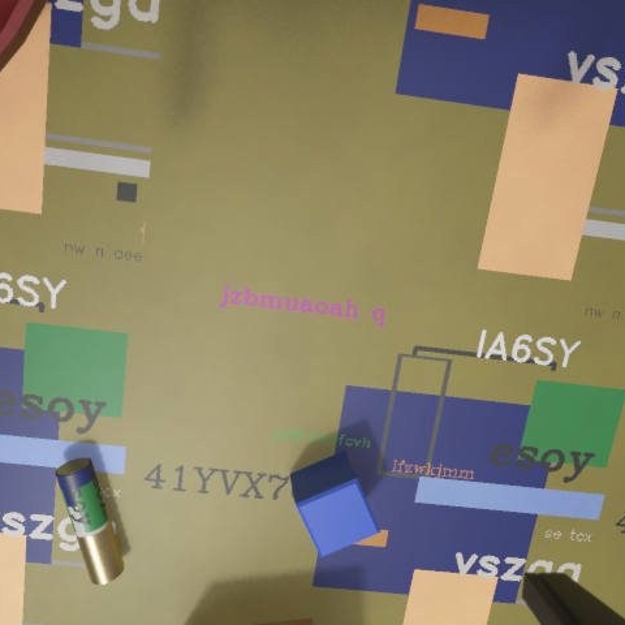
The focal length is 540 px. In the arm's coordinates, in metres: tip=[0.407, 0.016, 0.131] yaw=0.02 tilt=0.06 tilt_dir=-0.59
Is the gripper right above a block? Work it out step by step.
Block: at (332, 504)
Where the gripper would land: (244, 368)
Gap right in the picture ≈ 0.033 m
Gap up in the picture ≈ -0.045 m
Picture right, in the arm's axes = (cos(yaw), sin(yaw)) = (cos(0.02), sin(0.02)) = (1.000, 0.020)
Picture up, in the arm's axes = (-sin(yaw), cos(yaw)) = (-0.020, 1.000)
Move = gap right × picture right + gap up × picture up = 0.033 × (1.000, 0.020) + (-0.045) × (-0.020, 1.000) = (0.034, -0.044) m
Target = tip + move = (0.407, 0.016) + (0.034, -0.044) = (0.441, -0.028) m
Distance to move = √(0.034² + (-0.044)²) = 0.056 m
Lined up (within 0.02 m)? 0.056 ≥ 0.02, so no
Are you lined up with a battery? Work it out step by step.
Battery: at (90, 520)
Where the gripper would land: (244, 368)
Gap right in the picture ≈ -0.060 m
Gap up in the picture ≈ -0.058 m
Picture right, in the arm's axes = (cos(yaw), sin(yaw)) = (cos(0.02), sin(0.02)) = (1.000, 0.020)
Picture up, in the arm's axes = (-sin(yaw), cos(yaw)) = (-0.020, 1.000)
Move = gap right × picture right + gap up × picture up = -0.060 × (1.000, 0.020) + (-0.058) × (-0.020, 1.000) = (-0.059, -0.059) m
Target = tip + move = (0.407, 0.016) + (-0.059, -0.059) = (0.348, -0.043) m
Distance to move = √((-0.059)² + (-0.059)²) = 0.083 m
Lined up (within 0.02 m)? 0.083 ≥ 0.02, so no
